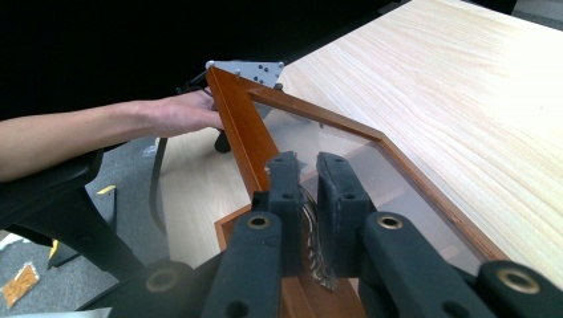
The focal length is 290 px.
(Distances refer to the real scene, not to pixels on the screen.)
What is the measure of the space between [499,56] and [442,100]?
4.46 inches

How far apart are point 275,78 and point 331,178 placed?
260 mm

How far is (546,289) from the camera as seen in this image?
0.170ft

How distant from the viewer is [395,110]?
39.8 centimetres

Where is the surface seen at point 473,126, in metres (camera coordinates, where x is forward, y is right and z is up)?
(0.344, 0.231, 0.039)

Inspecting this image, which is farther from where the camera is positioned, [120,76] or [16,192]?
[120,76]

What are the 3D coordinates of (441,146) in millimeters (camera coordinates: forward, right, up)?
(341, 190, 15)

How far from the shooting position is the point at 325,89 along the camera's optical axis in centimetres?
47.2

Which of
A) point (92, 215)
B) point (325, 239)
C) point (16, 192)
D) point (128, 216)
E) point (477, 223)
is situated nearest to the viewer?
point (325, 239)

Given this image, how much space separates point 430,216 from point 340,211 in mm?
221

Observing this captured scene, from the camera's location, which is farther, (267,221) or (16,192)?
(16,192)

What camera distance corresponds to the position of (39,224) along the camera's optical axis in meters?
0.42

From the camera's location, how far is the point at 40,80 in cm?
66.5

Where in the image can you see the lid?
(243, 122)

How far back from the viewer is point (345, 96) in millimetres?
448

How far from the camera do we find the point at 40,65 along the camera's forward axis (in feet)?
2.13

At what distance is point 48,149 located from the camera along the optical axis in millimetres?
359

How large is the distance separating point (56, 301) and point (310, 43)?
4.792ft
